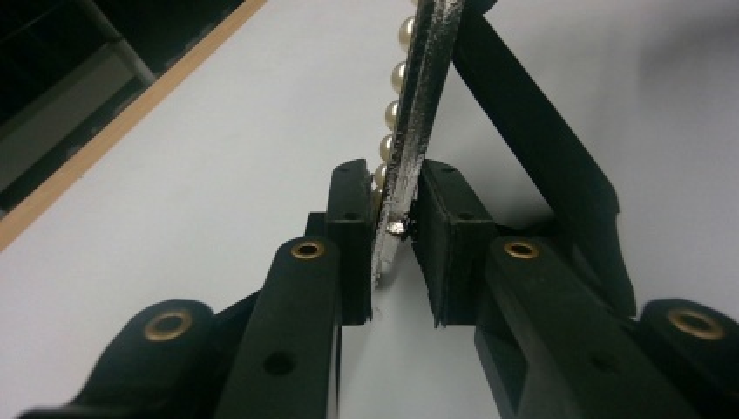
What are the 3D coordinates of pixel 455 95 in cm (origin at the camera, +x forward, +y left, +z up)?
(27.6, -6.3, 8.4)

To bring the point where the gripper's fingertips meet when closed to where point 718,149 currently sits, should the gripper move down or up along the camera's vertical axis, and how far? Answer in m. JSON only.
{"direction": "up", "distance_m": 0.026}

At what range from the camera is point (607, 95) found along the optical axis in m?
0.235

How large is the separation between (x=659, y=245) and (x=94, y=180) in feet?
1.382

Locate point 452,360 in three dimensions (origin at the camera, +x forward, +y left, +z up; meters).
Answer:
(0.163, -0.036, -0.065)

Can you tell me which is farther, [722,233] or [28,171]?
[28,171]

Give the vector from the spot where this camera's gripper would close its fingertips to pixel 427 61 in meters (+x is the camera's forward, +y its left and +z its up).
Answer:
(-0.024, -0.008, 0.028)

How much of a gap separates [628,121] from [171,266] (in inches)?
11.56

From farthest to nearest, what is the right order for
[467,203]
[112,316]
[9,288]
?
[9,288] > [112,316] > [467,203]

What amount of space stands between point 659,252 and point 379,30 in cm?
31.0

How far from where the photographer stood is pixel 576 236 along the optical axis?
0.126 metres

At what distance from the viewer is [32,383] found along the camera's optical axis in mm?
216

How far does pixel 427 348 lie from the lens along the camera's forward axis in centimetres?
16.9

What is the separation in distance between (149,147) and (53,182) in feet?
0.493

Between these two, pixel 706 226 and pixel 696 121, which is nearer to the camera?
pixel 706 226

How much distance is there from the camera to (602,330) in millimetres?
58

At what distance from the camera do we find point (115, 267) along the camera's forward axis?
0.849 ft

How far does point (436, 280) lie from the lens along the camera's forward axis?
3.59 inches

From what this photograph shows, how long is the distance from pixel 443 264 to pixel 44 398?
24.8 centimetres

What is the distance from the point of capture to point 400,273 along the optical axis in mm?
196

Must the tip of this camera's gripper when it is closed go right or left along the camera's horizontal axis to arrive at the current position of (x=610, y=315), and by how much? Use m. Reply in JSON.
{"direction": "right", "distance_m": 0.036}

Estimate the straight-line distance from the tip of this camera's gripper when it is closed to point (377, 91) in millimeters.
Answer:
219

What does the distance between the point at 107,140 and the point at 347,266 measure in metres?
0.467

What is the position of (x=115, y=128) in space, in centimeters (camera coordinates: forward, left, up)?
(44.8, 30.3, 9.7)

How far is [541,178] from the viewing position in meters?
0.127

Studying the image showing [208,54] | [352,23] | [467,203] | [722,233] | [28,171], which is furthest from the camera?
[28,171]

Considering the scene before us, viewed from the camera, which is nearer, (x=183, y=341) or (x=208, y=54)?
(x=183, y=341)
